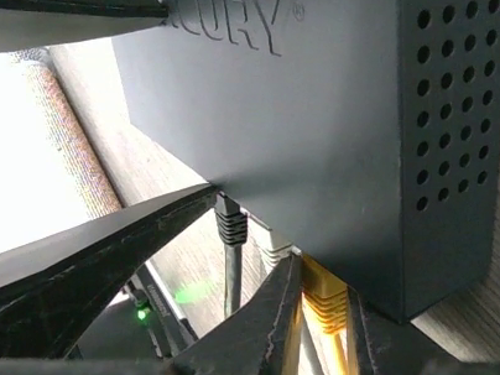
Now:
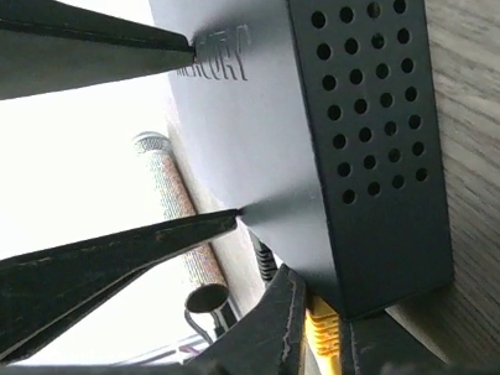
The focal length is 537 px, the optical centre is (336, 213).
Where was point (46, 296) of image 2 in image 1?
[57, 320]
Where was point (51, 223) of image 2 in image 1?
out of view
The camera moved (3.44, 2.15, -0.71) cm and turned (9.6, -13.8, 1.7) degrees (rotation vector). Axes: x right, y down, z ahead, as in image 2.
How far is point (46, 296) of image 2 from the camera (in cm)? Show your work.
In image 1: (57, 320)
Lens distortion: small
Corrected for the turn = (57, 320) rotated by (-9.6, 13.8, -1.7) degrees = (201, 410)
Parallax in x = 201 - 46 = 155 px
Pixels from centre = 201 - 336 = -135 px
Depth = (focal length · move right - pixels from centre · move ahead) / parallax = (537 · 3.44 - (-135) · (-0.71)) / 155 = (1847.28 - 95.85) / 155 = 1751.43 / 155 = 11.3 cm
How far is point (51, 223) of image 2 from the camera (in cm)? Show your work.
In image 1: out of view, so can't triangulate
Depth by eye ≈ 61.4 cm
